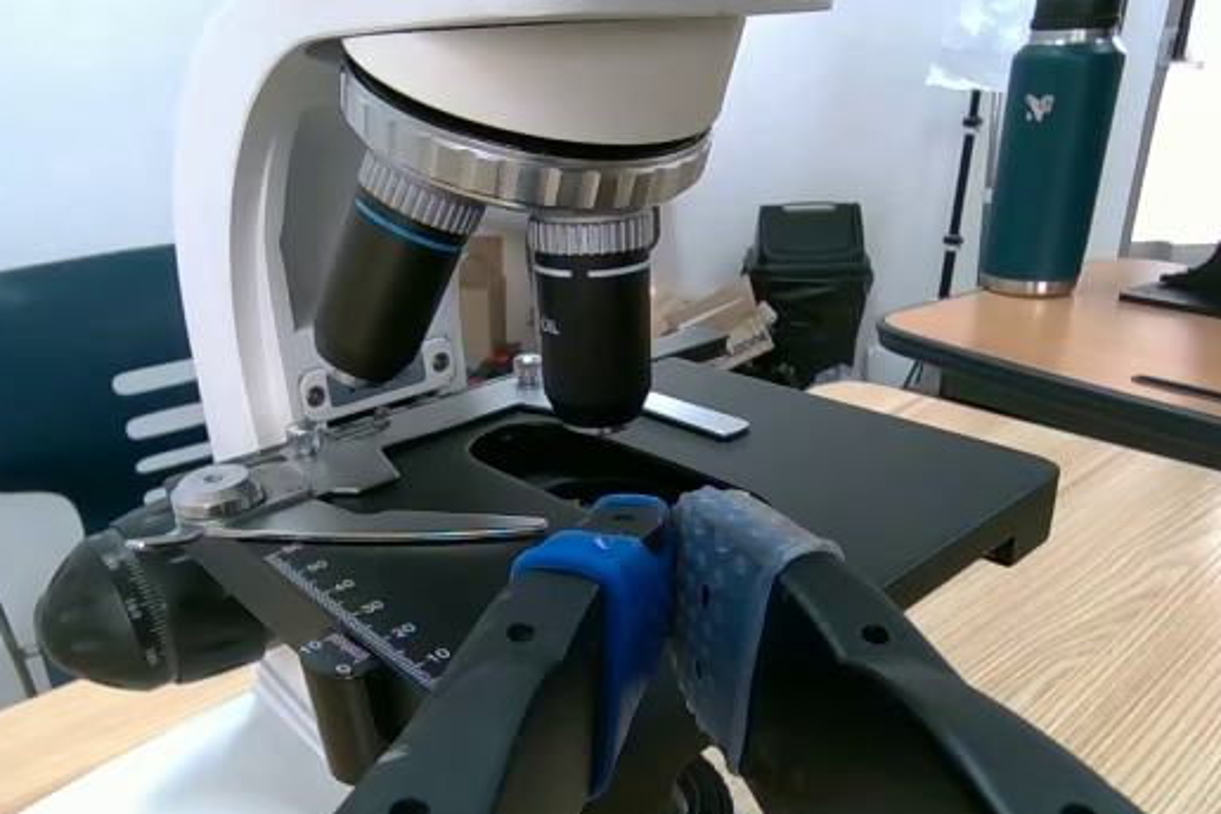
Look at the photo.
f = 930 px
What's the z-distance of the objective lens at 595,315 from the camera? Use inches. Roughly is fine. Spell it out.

Seven inches.

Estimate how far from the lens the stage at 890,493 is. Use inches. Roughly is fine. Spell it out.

Seven inches.

